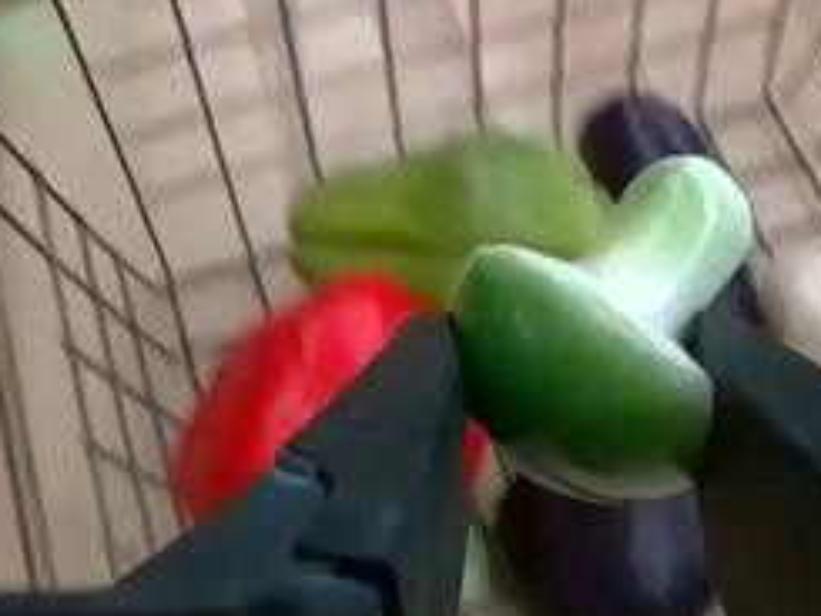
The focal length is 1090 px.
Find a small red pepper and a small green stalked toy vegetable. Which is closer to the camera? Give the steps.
Small red pepper: at (309, 346), depth ≈ 28.8 cm
Small green stalked toy vegetable: at (591, 396), depth ≈ 9.1 cm
Depths: 9.1 < 28.8
Closer: small green stalked toy vegetable
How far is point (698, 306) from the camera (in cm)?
10.8
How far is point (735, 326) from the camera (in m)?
0.103
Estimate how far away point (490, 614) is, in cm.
32.3
